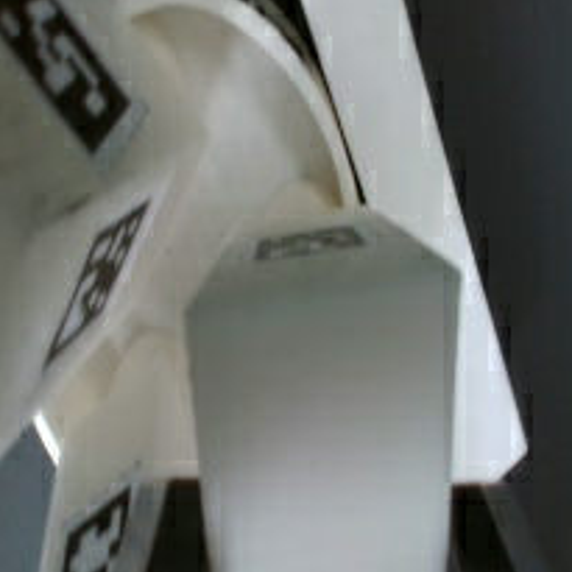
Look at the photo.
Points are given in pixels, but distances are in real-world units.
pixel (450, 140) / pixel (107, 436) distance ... 11.8 centimeters
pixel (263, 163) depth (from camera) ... 13.7 centimeters
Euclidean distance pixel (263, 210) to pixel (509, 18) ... 8.3 centimeters
